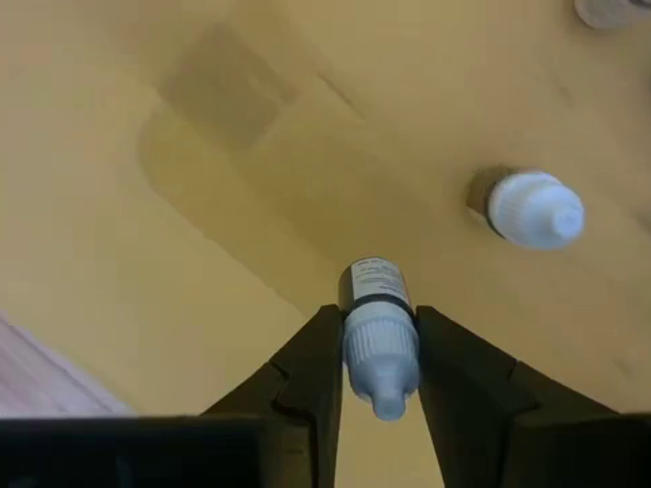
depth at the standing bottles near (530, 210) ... 0.094 metres
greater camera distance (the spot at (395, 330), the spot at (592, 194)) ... the spot at (592, 194)
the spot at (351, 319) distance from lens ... 0.097 metres
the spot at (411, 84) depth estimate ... 0.128 metres
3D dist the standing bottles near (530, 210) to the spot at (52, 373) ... 0.165 metres
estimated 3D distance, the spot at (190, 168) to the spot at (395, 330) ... 0.084 metres
